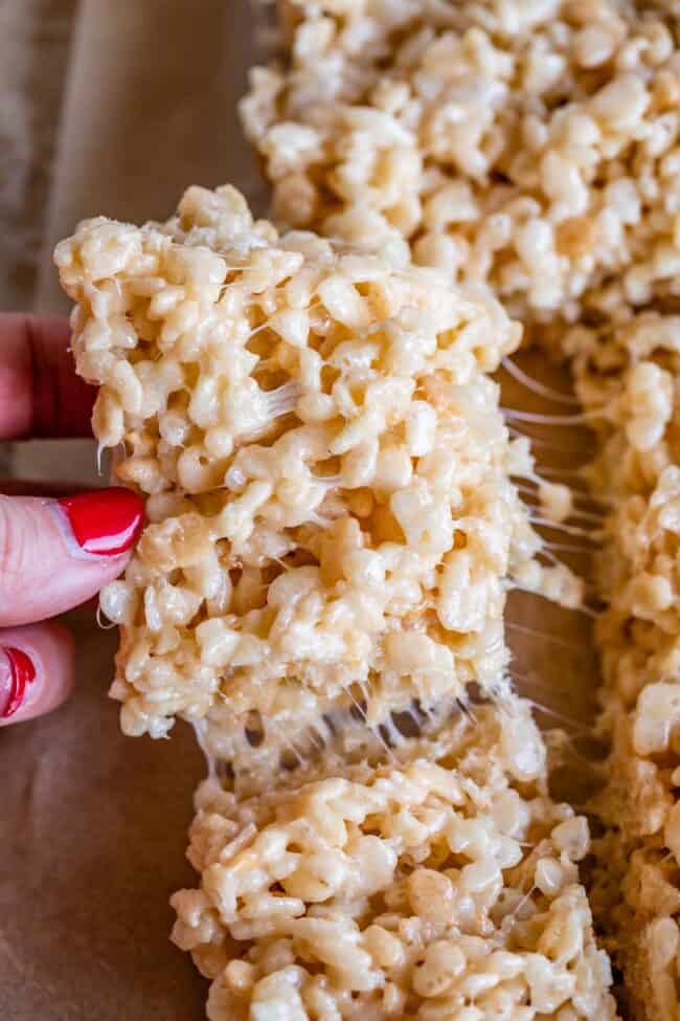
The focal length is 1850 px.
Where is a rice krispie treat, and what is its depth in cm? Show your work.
Pixel: (298, 476)
Endpoints: (194, 187), (382, 719)
Size in the image = √((382 − 194)² + (719 − 187)²) = 564 px
Physical size ≈ 8.3 cm
Distance = focal length × physical size ÷ size in the image = 1850 × 8.3 ÷ 564 = 27.2 cm
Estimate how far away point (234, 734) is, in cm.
29.1
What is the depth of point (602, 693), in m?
0.31
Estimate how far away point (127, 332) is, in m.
0.27
